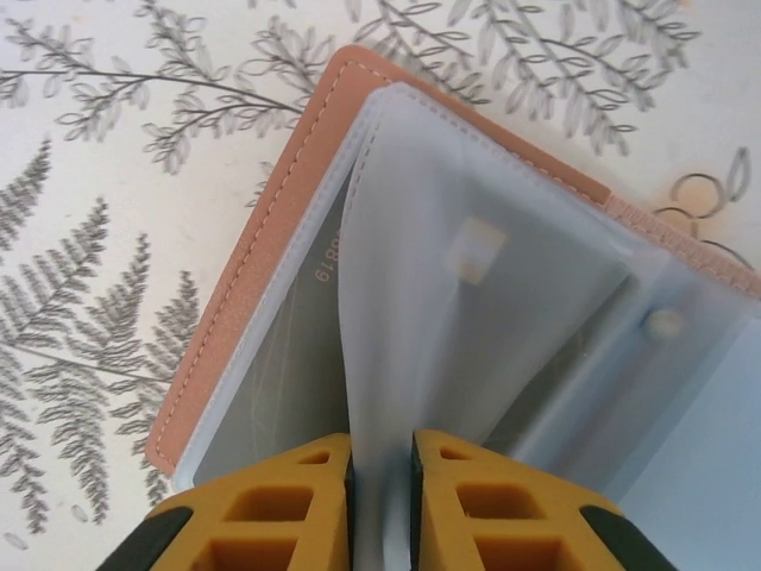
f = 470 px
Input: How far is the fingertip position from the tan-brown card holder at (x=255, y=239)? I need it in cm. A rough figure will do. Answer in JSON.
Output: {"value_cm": 5}
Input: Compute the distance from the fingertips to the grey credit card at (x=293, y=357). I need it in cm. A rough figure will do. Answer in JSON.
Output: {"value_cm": 3}
